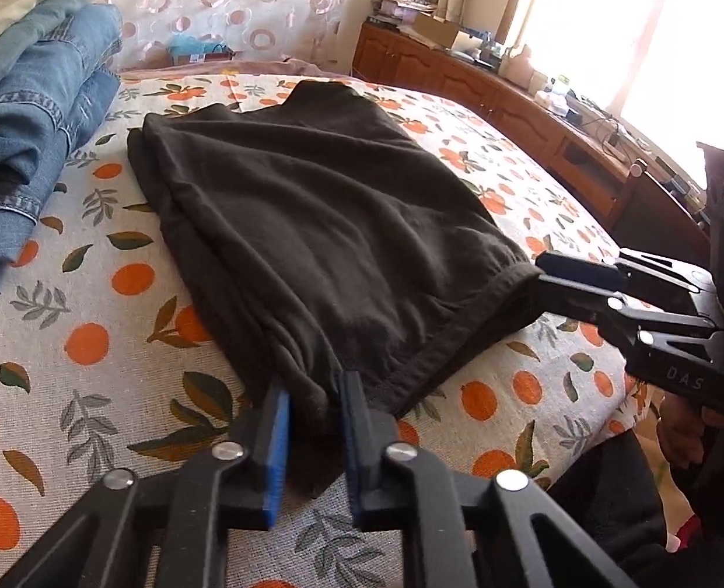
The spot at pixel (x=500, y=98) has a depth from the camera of 1.372 metres.
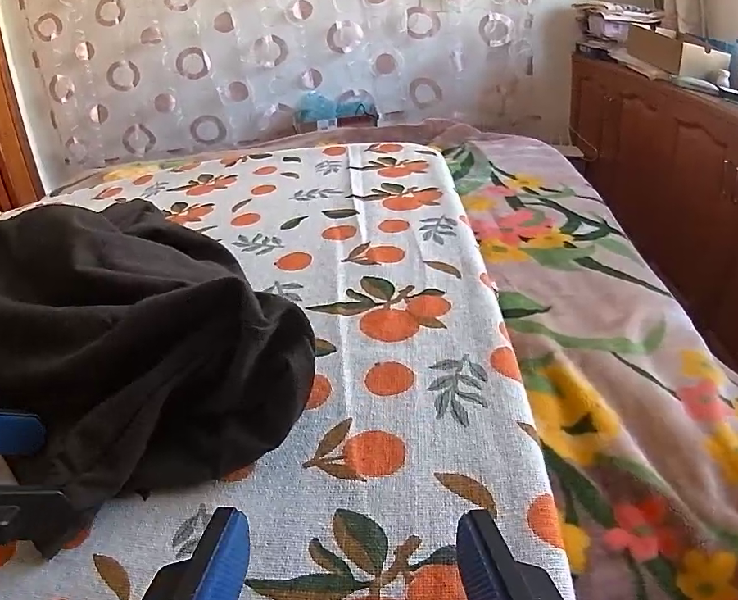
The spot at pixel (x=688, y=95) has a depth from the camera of 1.208 metres.
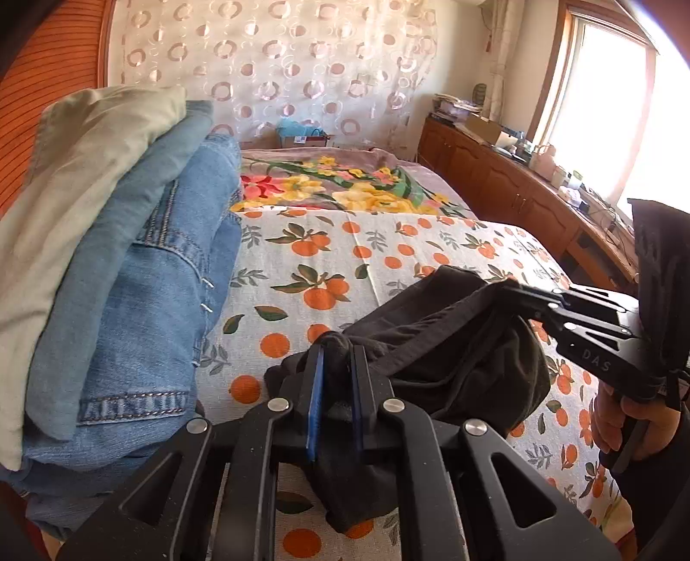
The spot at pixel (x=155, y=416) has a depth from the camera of 0.077 metres.
